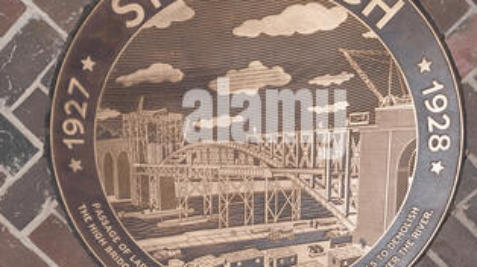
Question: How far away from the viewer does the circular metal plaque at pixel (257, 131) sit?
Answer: 52.7 in.

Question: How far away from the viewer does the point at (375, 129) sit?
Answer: 53.0 in.

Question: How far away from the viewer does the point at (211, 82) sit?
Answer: 51.4 in.

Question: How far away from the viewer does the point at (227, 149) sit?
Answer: 52.7 in.

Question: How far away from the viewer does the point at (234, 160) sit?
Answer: 52.9 in.

